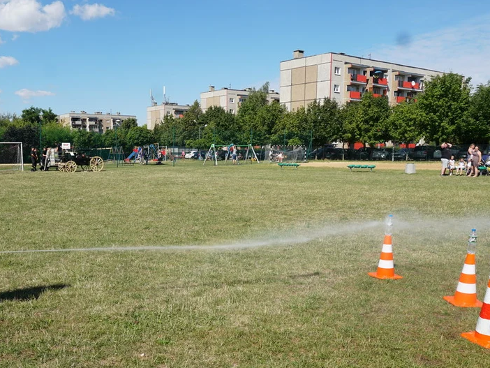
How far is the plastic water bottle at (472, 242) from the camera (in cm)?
541.4
